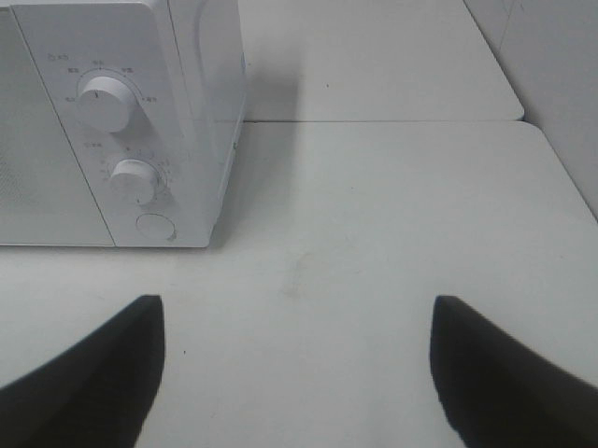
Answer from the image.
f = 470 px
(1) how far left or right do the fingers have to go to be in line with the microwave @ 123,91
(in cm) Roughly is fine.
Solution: left by 12
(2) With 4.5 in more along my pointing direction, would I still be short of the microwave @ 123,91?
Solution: yes
